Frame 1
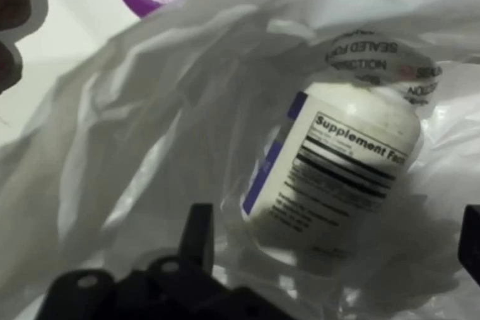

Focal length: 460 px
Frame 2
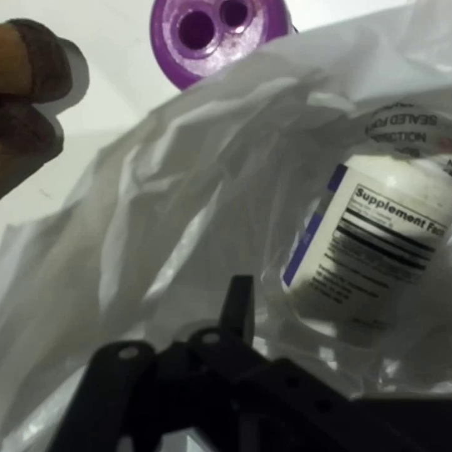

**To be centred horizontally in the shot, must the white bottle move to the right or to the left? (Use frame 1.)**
left

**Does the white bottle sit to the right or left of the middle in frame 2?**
right

